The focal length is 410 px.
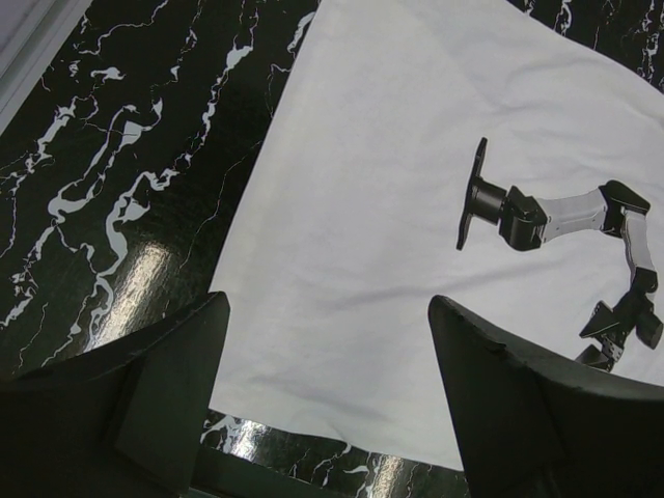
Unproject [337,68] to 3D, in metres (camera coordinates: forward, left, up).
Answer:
(0.368, -0.004, 0.168)

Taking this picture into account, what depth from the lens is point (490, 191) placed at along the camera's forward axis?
40.9 cm

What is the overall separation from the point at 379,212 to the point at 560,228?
213 millimetres

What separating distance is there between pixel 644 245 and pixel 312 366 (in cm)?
41.5

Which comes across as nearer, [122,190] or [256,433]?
[122,190]

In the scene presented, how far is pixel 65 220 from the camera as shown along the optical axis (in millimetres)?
300

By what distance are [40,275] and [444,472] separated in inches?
15.10

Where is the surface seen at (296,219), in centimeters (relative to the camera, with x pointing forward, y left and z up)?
(35.0, 3.2, 2.9)

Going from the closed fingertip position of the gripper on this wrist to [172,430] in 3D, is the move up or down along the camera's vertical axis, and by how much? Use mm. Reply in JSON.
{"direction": "down", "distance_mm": 24}

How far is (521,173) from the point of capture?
422 millimetres

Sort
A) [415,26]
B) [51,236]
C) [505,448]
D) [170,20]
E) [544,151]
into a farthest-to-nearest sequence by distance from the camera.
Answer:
[544,151] > [415,26] > [170,20] > [51,236] > [505,448]

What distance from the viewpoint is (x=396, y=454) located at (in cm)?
36.7

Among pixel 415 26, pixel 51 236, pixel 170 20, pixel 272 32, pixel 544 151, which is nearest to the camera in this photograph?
pixel 51 236

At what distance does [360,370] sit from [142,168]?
0.816ft

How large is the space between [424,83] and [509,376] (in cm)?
36.7

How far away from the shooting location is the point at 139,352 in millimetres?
88

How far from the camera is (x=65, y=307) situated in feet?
0.975

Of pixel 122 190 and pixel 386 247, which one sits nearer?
pixel 122 190

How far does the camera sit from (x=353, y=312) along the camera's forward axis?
36.1 centimetres

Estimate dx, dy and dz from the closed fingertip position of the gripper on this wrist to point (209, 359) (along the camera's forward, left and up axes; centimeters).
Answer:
(-2.2, 3.7, -1.4)

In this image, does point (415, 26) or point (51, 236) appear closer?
point (51, 236)

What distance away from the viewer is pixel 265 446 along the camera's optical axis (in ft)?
1.097

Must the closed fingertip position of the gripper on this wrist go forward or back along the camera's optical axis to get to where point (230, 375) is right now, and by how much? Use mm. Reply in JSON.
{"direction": "forward", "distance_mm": 179}

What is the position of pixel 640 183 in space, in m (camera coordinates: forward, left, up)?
(0.472, -0.363, 0.082)

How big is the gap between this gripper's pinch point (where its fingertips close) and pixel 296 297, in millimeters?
201

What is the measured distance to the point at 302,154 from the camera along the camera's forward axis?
1.165 feet

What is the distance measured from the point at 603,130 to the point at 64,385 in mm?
554
